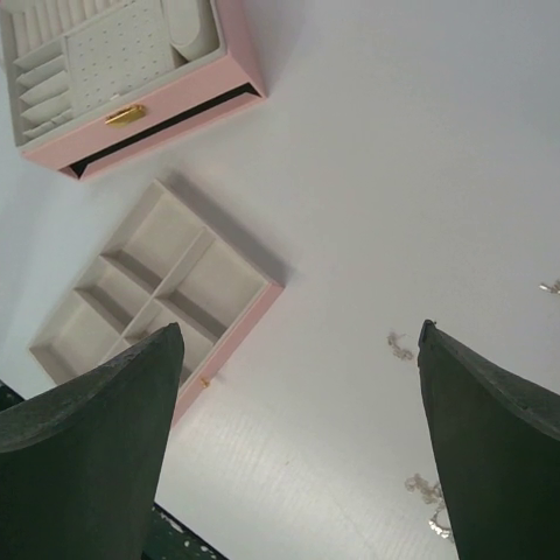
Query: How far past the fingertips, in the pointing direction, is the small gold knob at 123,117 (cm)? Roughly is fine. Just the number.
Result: 31
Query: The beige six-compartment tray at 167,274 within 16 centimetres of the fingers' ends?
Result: No.
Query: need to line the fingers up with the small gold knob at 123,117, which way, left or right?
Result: left
